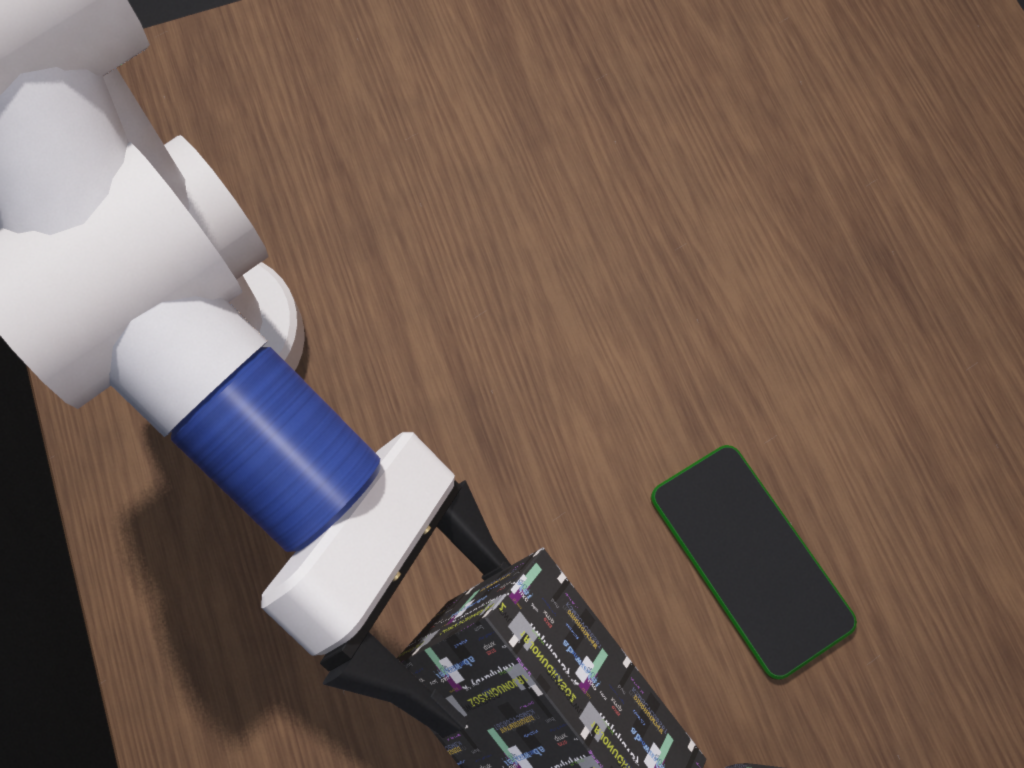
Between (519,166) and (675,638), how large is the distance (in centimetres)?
35.5

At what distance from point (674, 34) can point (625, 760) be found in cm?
55.8

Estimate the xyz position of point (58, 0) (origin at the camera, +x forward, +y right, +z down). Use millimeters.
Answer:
(390, -174, -147)

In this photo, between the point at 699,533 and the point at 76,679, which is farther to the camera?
the point at 76,679

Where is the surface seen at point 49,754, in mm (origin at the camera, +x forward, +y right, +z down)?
(765, -347, 278)

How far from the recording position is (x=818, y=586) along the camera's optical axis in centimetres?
64.9

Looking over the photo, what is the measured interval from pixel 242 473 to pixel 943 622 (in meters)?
0.458

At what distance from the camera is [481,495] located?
0.675m

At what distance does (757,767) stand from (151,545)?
398 millimetres

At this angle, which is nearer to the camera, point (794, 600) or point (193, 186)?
point (193, 186)

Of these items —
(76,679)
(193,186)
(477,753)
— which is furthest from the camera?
(76,679)

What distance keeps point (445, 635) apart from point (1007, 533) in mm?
406

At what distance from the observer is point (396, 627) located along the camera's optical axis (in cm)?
64.7

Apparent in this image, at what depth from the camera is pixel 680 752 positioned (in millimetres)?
497

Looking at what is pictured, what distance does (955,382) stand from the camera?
0.703 metres

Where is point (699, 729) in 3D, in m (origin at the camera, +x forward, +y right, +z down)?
(0.629, 0.116, 0.213)

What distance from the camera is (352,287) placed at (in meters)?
0.724

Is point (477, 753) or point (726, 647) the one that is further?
point (726, 647)

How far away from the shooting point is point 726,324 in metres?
0.716

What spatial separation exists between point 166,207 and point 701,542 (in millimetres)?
396

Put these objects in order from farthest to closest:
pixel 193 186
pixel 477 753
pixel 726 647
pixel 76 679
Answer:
pixel 76 679, pixel 726 647, pixel 193 186, pixel 477 753

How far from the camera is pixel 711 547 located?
65.7cm

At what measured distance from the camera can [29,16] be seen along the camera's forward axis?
38.7 cm
